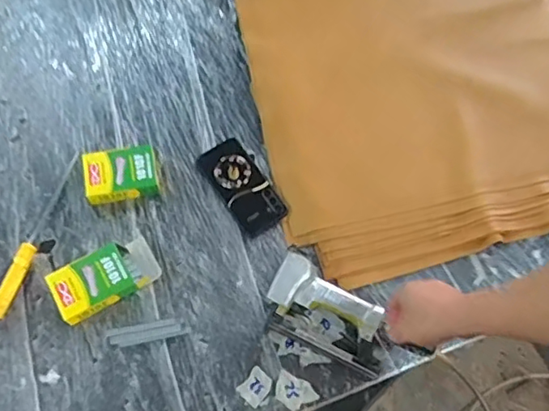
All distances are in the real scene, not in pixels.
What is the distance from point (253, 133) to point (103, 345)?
1.360 feet

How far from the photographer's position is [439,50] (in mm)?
1048

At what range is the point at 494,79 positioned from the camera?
102.3 cm

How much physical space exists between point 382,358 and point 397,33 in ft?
1.95

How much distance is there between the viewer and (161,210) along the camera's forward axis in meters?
0.91

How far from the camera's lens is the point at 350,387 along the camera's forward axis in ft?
2.70

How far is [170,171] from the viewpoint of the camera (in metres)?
0.93

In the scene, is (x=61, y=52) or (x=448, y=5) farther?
(x=448, y=5)

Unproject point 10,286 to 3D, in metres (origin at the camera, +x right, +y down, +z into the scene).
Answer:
(-0.383, 0.118, 0.824)

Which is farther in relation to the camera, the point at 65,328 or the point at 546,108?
the point at 546,108

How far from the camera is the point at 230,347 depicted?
83.5cm

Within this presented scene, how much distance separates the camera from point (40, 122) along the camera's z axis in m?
0.95

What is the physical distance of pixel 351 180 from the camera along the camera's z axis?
0.94 metres

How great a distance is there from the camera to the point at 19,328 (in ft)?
2.69

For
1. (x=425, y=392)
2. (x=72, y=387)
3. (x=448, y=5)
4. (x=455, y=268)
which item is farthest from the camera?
(x=425, y=392)

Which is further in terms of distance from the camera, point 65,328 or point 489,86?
point 489,86

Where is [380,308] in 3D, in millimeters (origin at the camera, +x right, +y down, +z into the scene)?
(156, 152, 835)

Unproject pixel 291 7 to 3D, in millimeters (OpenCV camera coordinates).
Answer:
(32, -368, 1053)

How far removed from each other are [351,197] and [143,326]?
0.38m

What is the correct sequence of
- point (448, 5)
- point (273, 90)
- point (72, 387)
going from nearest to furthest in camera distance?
1. point (72, 387)
2. point (273, 90)
3. point (448, 5)

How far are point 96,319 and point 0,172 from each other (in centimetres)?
29.5

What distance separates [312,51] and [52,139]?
18.61 inches

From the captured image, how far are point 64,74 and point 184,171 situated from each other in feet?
0.92
